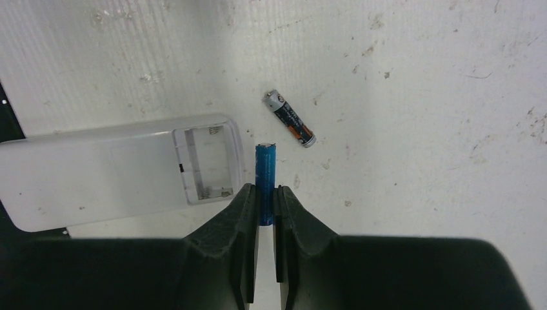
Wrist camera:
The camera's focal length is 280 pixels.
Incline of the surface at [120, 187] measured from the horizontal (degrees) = 2
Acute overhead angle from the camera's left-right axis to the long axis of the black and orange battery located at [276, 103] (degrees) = 49
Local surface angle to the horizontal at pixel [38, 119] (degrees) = 0
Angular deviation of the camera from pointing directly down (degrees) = 22
